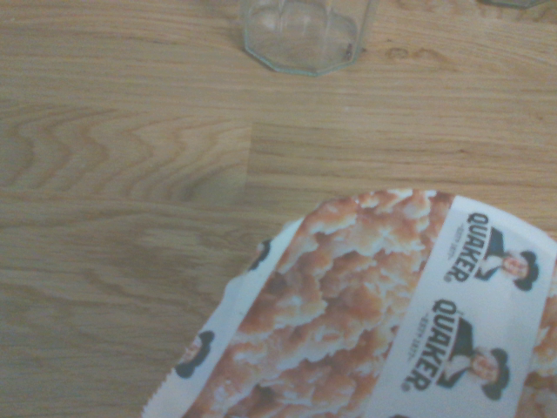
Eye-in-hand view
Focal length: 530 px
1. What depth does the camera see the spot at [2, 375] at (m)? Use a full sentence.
Relative to the camera, the spot at [2, 375] sits at a depth of 0.18 m.
